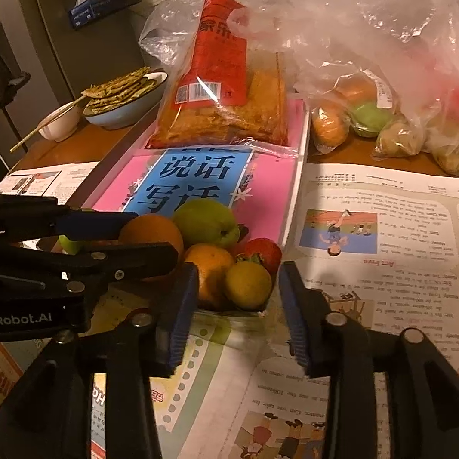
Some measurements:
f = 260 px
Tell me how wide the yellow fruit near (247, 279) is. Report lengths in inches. Approximately 1.0 inches
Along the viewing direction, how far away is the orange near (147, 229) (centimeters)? Approximately 15.1 centimeters
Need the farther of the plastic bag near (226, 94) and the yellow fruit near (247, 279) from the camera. The plastic bag
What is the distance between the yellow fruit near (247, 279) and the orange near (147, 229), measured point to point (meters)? Approximately 0.068 meters
